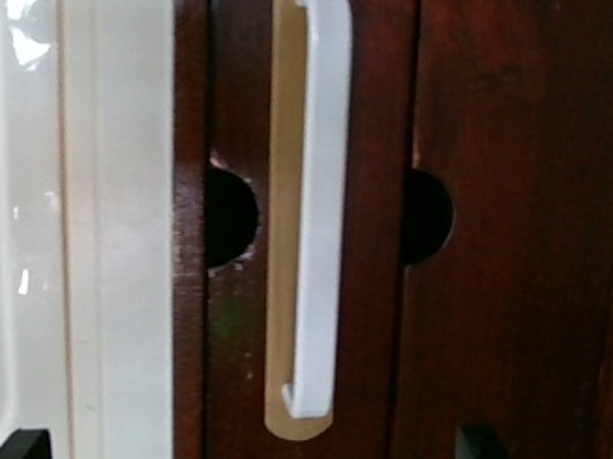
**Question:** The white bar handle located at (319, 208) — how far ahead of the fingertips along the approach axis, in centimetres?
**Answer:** Still 10.2 centimeters.

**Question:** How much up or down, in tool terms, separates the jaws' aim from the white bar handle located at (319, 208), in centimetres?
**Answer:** Roughly 2.3 centimeters up.

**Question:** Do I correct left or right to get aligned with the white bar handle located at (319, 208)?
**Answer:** Right!

